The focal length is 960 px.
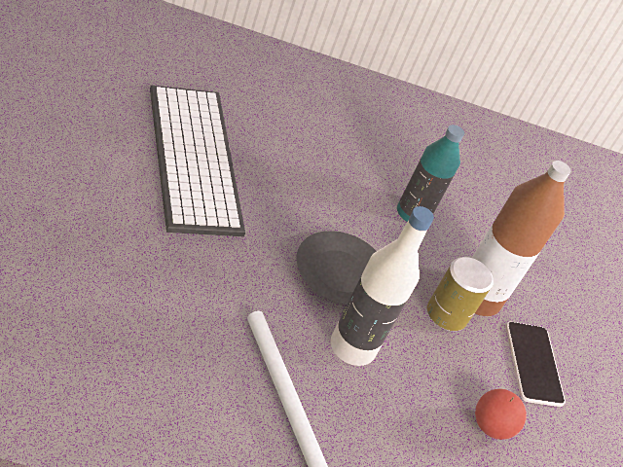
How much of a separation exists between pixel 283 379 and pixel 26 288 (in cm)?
39.7

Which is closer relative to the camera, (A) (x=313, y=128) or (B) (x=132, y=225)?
(B) (x=132, y=225)

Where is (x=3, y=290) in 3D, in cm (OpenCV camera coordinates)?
(-44.4, 8.2, 138.7)

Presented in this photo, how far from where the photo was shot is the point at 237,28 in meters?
2.00

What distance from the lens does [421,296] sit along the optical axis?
1623mm

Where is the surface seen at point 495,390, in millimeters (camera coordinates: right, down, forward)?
(278, 236, 1447)

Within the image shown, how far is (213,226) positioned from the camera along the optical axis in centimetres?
157.5

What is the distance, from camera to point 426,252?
66.97 inches

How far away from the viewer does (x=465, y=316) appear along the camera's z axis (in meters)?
1.56

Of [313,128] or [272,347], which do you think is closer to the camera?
[272,347]

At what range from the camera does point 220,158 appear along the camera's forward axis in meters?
1.69

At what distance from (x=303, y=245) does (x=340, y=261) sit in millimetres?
69

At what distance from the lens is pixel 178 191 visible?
160.2 cm

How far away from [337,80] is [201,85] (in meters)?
0.30

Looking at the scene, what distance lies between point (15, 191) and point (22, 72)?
0.978 feet

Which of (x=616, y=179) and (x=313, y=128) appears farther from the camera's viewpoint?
(x=616, y=179)

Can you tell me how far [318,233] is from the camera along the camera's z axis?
5.358 ft

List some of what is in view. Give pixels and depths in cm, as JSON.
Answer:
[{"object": "phone", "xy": [534, 364], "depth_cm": 158.0}]
